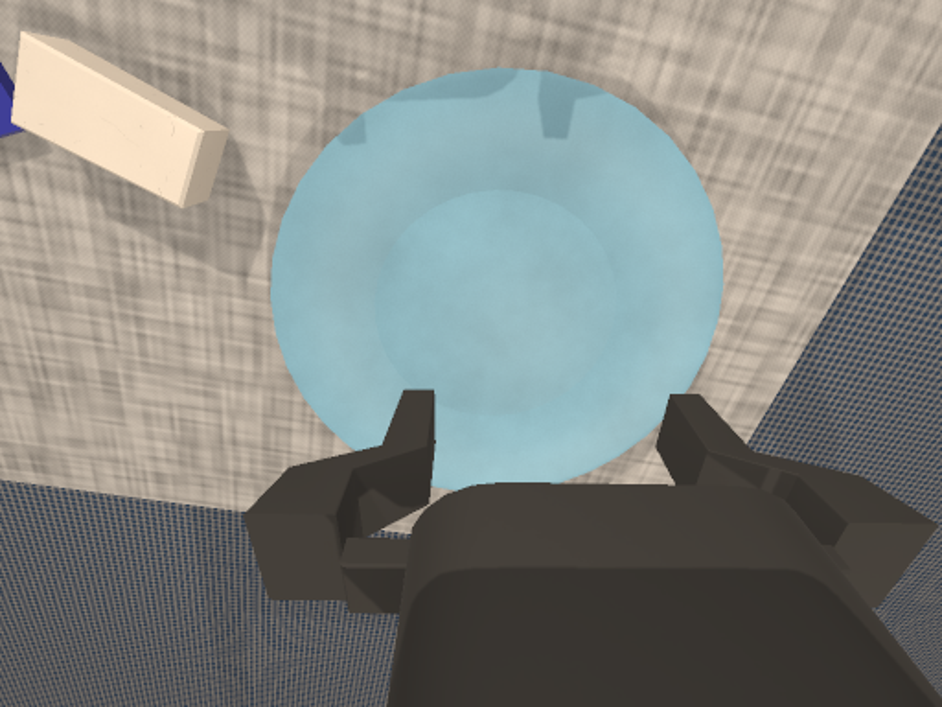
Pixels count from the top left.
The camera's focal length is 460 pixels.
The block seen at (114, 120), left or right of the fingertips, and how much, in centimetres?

16.3 left

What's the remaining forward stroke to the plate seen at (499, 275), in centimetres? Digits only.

12.8

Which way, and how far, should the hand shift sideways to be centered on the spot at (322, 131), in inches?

3.5 left

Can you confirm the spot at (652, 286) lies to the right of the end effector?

yes

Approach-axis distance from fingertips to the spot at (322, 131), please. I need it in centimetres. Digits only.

13.2

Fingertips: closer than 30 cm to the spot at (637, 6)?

yes

